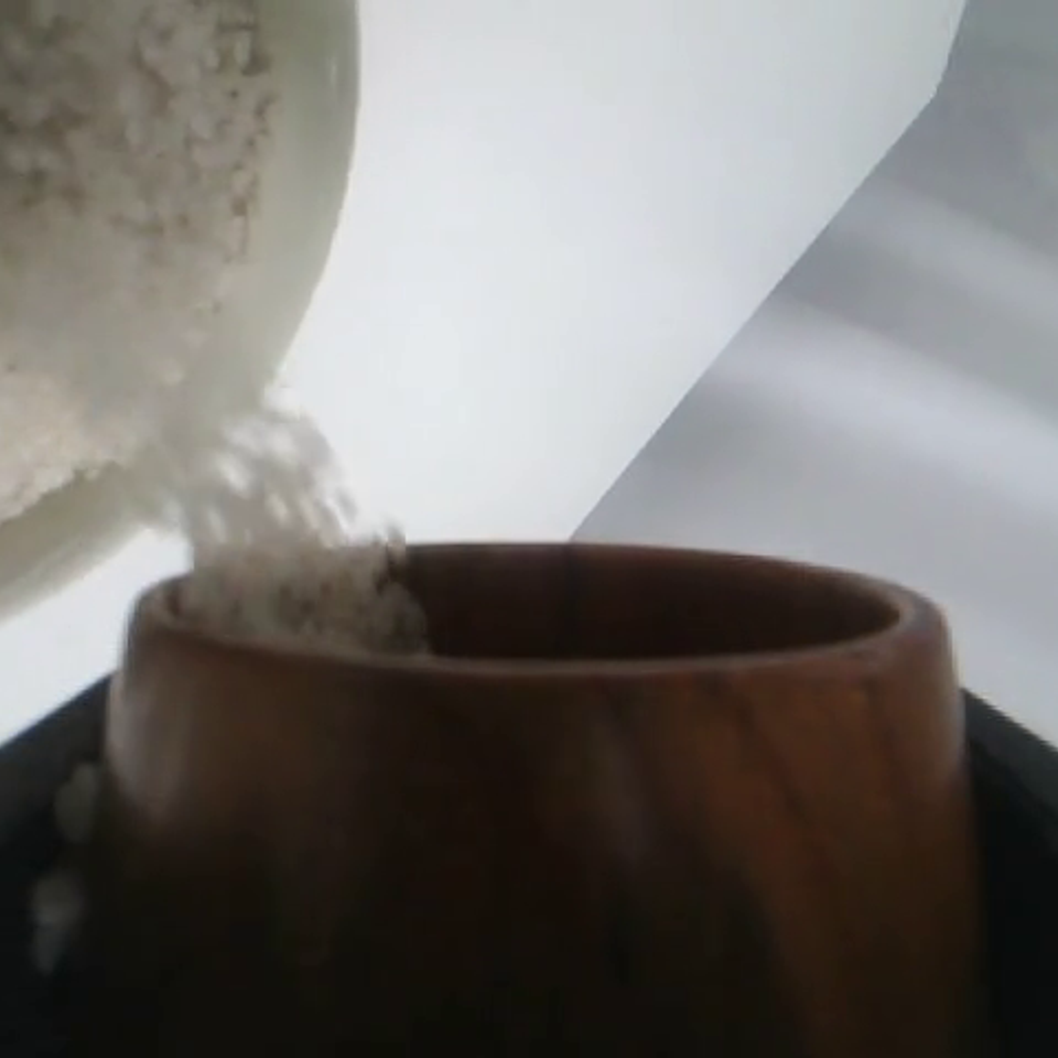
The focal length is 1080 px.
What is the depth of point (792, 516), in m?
0.640
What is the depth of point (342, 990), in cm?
6.8
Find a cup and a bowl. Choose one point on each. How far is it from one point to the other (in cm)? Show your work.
Cup: pixel (534, 796), depth ≈ 6.8 cm
Bowl: pixel (263, 270), depth ≈ 17.9 cm
Gap in the image plane ≈ 6.9 cm
Depth gap = 17.9 − 6.8 = 11.1 cm
Total distance = √(gap in the image plane² + depth gap²) = √(6.9² + 11.1²) = 13.1 cm
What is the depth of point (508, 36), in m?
0.280
